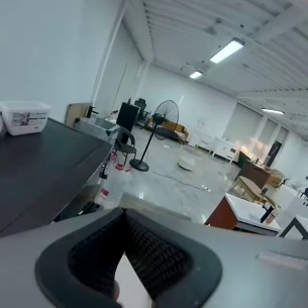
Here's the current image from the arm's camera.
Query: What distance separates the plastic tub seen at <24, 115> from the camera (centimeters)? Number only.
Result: 33.3
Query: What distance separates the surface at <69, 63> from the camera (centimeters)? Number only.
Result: 113.9
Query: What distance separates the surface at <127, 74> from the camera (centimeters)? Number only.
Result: 374.2
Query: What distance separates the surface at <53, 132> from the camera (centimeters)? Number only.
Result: 47.1
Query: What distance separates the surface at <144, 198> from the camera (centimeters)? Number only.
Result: 218.9
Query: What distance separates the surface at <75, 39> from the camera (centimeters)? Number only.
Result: 104.2
